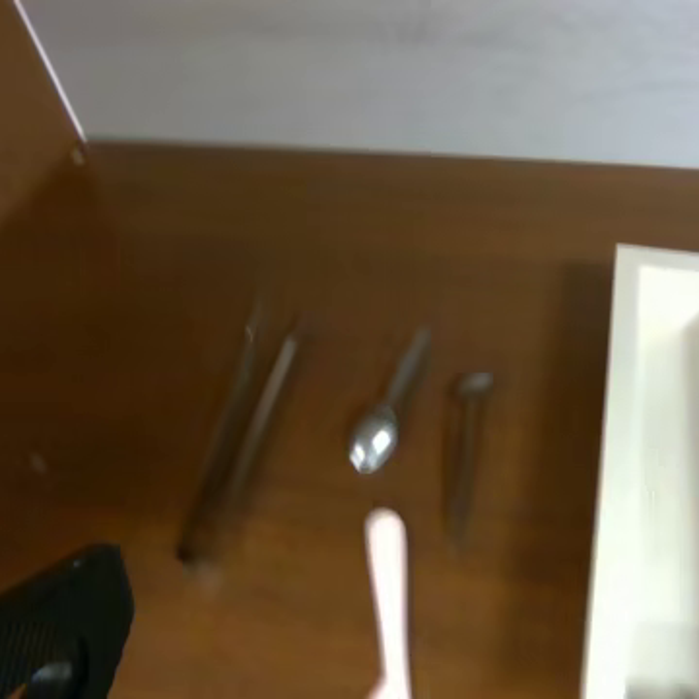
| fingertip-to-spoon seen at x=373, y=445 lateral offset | 39 mm left |
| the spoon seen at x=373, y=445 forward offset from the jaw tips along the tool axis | 274 mm |
